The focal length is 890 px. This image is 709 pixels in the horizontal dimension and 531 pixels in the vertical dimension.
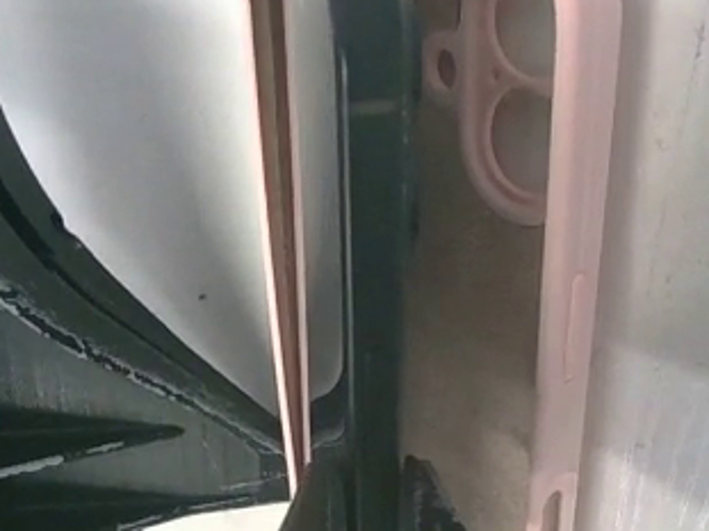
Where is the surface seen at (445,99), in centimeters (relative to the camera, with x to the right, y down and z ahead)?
(1.5, -2.7, 15.1)

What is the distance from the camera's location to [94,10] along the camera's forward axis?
224 mm

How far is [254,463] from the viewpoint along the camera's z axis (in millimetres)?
203

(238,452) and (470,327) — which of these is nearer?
(470,327)

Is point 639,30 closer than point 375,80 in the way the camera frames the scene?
No

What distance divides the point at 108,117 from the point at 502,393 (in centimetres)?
13.3

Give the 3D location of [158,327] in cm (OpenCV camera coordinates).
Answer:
(-4.3, 1.4, 19.9)

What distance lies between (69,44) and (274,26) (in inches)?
3.65

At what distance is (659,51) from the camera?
0.12 meters

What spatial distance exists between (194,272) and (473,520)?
0.324 ft

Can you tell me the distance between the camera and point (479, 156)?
0.478 feet

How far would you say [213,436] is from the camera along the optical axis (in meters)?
0.20

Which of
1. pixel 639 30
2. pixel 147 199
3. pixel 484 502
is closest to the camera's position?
pixel 639 30

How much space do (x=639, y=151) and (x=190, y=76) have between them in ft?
0.36

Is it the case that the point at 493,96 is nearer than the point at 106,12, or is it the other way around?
the point at 493,96

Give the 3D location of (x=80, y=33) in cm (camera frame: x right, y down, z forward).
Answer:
(-6.8, -5.7, 23.2)

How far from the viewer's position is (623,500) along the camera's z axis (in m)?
0.15

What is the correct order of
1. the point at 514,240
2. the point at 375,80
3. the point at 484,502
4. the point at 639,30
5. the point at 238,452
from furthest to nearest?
1. the point at 238,452
2. the point at 484,502
3. the point at 514,240
4. the point at 639,30
5. the point at 375,80

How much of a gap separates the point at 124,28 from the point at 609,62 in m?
0.13

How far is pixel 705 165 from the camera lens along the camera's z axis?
0.406ft

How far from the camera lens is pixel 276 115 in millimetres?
174

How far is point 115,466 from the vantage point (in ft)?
0.65
